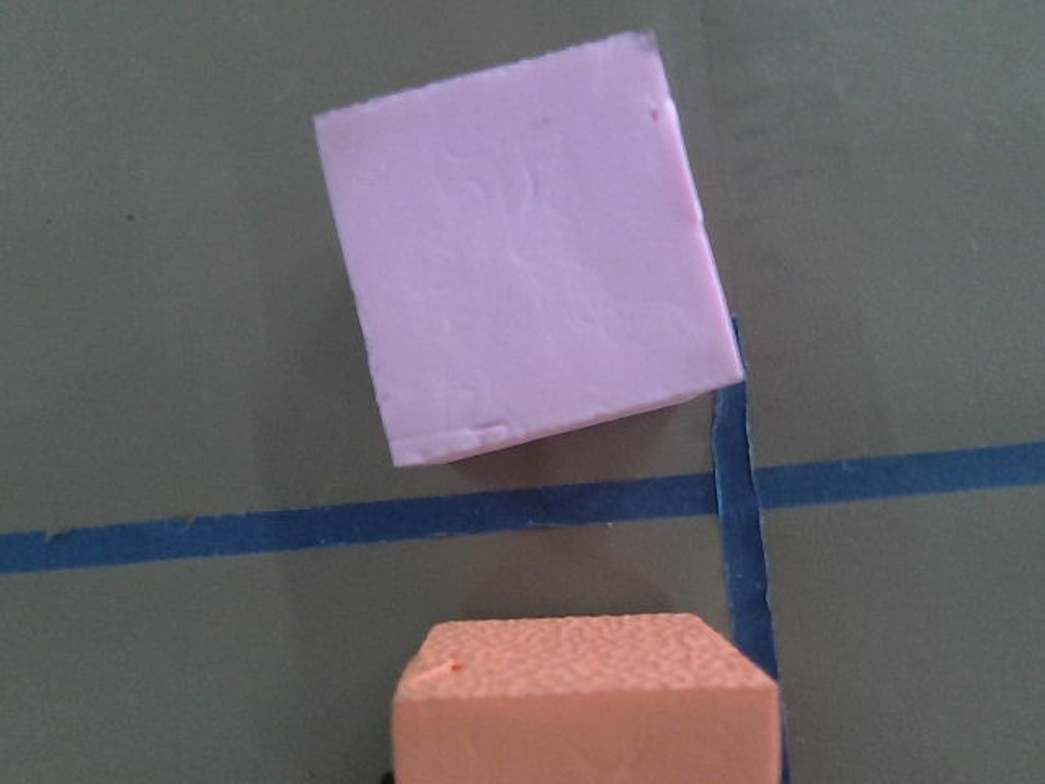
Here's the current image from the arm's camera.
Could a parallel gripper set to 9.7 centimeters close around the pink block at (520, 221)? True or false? True
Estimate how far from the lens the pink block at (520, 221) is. 131 millimeters
